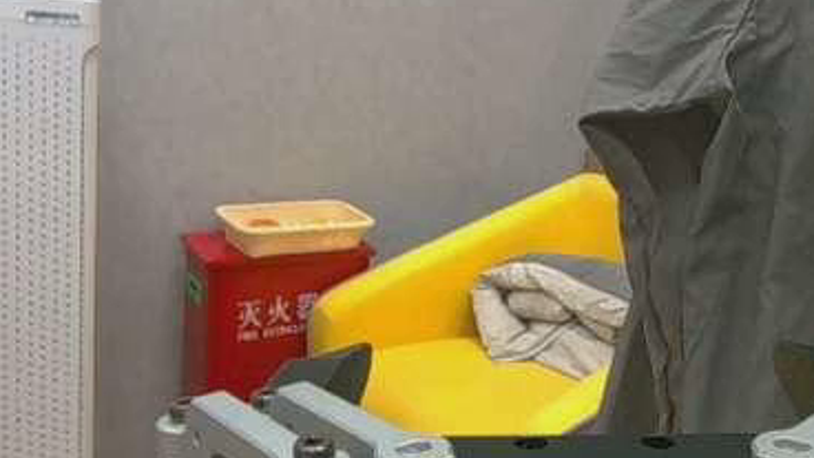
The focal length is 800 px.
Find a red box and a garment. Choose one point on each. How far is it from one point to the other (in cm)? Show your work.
Red box: pixel (248, 304), depth ≈ 149.9 cm
Garment: pixel (543, 308), depth ≈ 156.9 cm
Difference across the image ≈ 55.5 cm
Depth difference = 156.9 - 149.9 = 7.0 cm
Straight-line distance = √(difference across the image² + depth difference²) = √(55.5² + 7.0²) = 55.9 cm
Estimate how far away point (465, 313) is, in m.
1.618
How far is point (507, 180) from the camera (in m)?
1.876
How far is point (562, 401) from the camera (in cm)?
135.1
